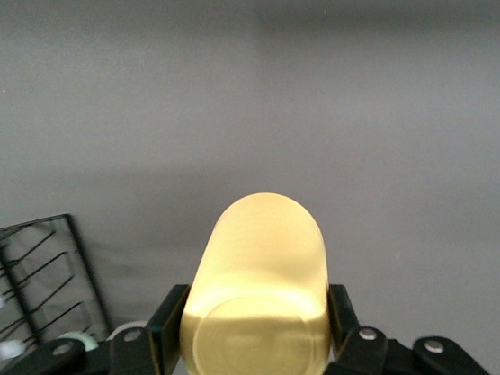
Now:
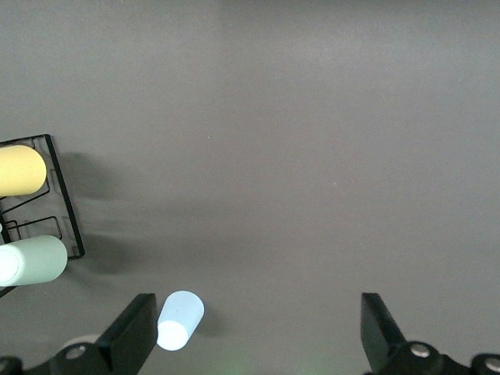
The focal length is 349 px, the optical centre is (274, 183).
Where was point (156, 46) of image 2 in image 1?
[185, 112]
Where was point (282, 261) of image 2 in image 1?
hidden
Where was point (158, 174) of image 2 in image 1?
[194, 252]
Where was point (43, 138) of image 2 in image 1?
[63, 217]
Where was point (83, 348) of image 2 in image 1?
on the gripper
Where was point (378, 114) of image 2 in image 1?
[449, 178]
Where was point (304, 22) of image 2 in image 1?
[360, 76]
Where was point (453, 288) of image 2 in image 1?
out of view
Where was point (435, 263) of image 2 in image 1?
out of view
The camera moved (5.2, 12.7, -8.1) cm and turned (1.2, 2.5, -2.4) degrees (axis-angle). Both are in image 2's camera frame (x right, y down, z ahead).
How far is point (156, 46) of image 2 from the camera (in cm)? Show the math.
Match in image 1: (185, 112)
Lens distortion: small
Without the rotation = (185, 112) rotated by (-1.2, -2.5, 2.4) degrees = (172, 115)
Shift in y = 115 - 46 = 69 px
Pixels from centre = 115 - 183 = -68 px
Depth = (focal length × move down - pixels from centre × move ahead) / shift = (349 × 12.7 - (-68) × (-8.1)) / 69 = (4432.3 - 550.8) / 69 = 3881.5 / 69 = 56.3 cm
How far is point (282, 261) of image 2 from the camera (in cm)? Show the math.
Match in image 1: hidden, so can't triangulate
Depth by eye ≈ 63.8 cm
